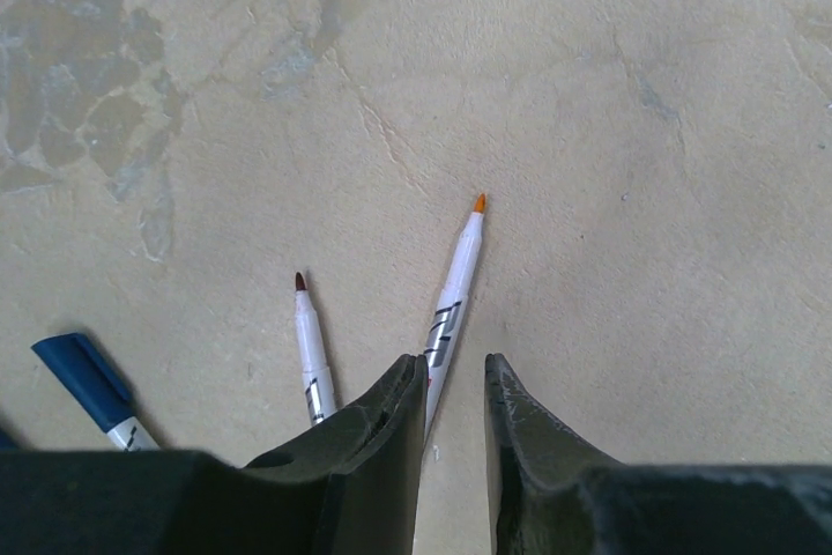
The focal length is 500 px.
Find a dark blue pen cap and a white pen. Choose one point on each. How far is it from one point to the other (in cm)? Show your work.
Dark blue pen cap: at (67, 352), depth ≈ 18.1 cm
White pen: at (319, 390), depth ≈ 17.9 cm
Difference in the image plane ≈ 9.5 cm
Depth difference = 18.1 − 17.9 = 0.2 cm
Straight-line distance = √(difference in the image plane² + depth difference²) = √(9.5² + 0.2²) = 9.5 cm
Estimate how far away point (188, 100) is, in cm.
18.3
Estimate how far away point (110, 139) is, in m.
0.185
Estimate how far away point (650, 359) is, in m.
0.183
